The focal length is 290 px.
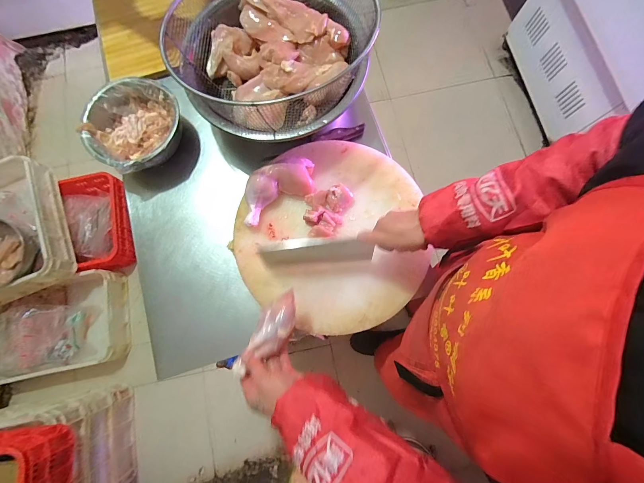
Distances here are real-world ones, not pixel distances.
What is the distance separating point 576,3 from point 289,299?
160.5cm

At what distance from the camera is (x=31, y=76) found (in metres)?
1.693

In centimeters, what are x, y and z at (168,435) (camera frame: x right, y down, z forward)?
(-67.7, 85.3, 129.2)

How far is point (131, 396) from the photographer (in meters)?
1.301

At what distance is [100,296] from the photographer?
140.4 centimetres

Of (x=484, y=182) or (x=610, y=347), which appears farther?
(x=484, y=182)

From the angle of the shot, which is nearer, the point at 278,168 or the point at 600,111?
the point at 278,168

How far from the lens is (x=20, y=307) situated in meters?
1.298

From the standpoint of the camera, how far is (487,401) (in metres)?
0.231

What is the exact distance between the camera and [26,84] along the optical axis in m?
1.669

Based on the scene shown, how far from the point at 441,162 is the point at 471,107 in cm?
32.0

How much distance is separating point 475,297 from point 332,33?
0.582 meters

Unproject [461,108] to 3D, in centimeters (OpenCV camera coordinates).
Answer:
(77.9, -74.3, 164.5)

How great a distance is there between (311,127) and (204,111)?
0.697 feet

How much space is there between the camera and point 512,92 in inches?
62.57

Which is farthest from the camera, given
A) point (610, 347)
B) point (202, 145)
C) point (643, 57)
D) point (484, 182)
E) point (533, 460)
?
point (643, 57)

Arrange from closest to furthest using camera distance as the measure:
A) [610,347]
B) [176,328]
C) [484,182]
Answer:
[610,347], [484,182], [176,328]

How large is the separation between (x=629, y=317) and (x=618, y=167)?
160 millimetres

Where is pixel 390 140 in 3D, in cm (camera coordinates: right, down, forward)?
(40.1, -59.5, 172.5)

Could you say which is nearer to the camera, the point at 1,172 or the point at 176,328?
the point at 176,328

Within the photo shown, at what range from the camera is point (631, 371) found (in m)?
0.138

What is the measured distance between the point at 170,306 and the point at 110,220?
1.134m

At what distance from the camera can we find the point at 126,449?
1227 millimetres
